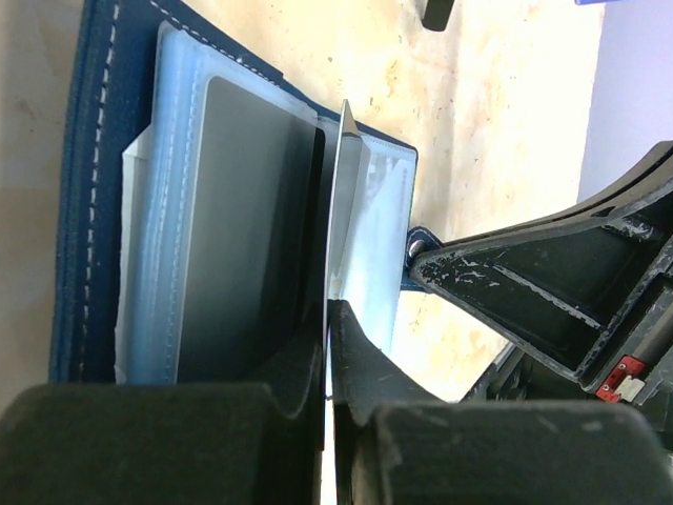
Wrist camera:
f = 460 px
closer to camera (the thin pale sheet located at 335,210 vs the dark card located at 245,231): the dark card
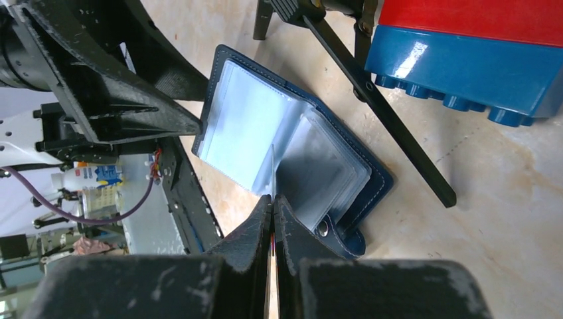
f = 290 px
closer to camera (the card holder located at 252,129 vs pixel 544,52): pixel 544,52
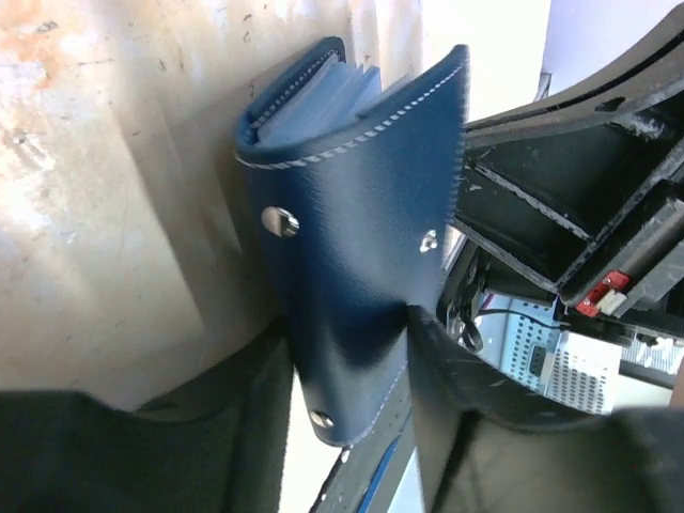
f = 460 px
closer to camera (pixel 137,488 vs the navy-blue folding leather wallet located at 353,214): pixel 137,488
